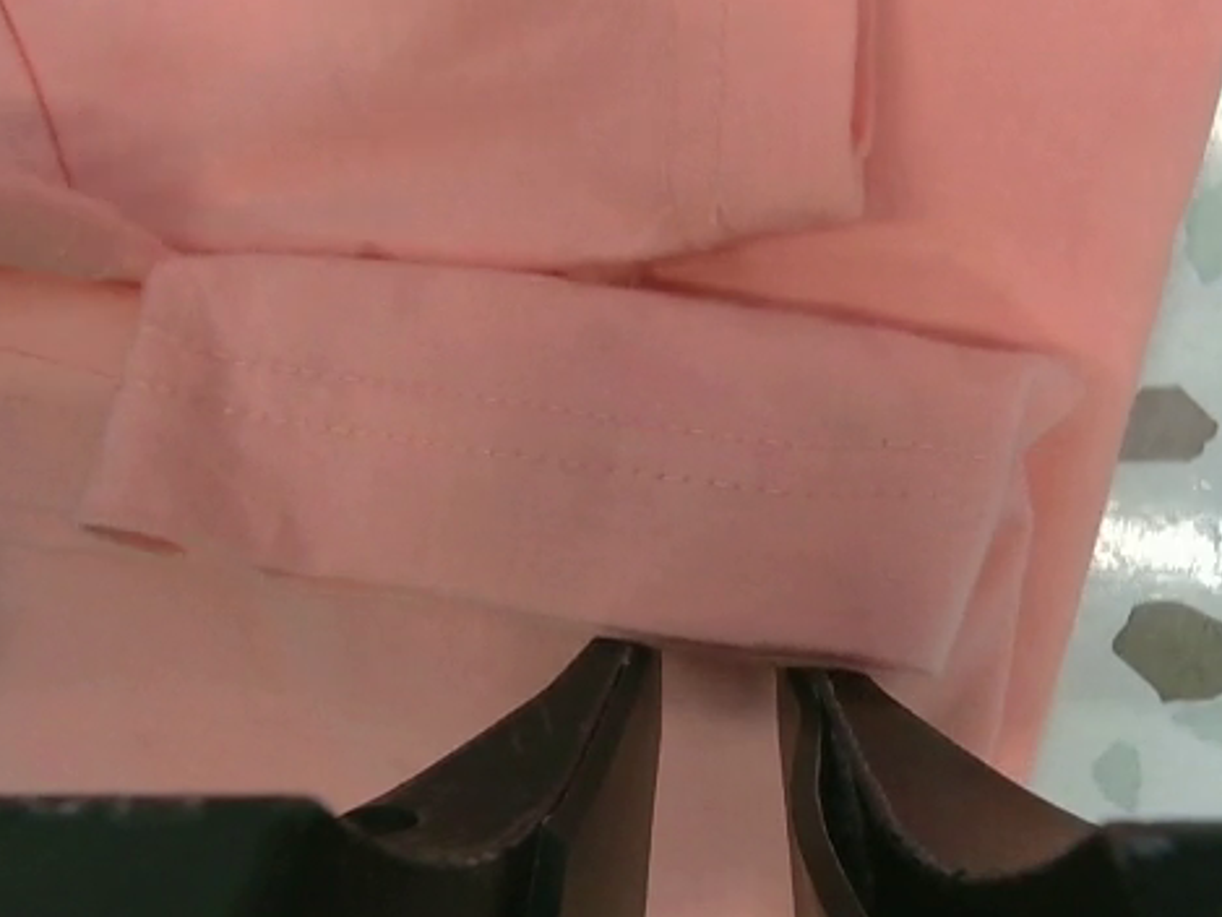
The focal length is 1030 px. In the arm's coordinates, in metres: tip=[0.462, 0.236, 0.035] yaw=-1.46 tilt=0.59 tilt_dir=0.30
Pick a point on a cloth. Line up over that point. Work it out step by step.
Cloth: at (446, 274)
Going straight down, the gripper lands at: (714, 629)
Offset right in the picture: about -0.038 m
Offset up in the picture: about 0.049 m
Picture right, in the arm's axes = (cos(yaw), sin(yaw)) = (cos(-1.46), sin(-1.46)) = (0.111, -0.994)
Picture up, in the arm's axes = (-sin(yaw), cos(yaw)) = (0.994, 0.111)
Move = offset right * picture right + offset up * picture up = -0.038 * (0.111, -0.994) + 0.049 * (0.994, 0.111) = (0.044, 0.043) m
Goal = tip + move = (0.462, 0.236) + (0.044, 0.043) = (0.506, 0.279) m
Distance to move = sqrt(0.044^2 + 0.043^2) = 0.062 m
Lined up before the move (within 0.02 m)? 0.062 >= 0.02, so no
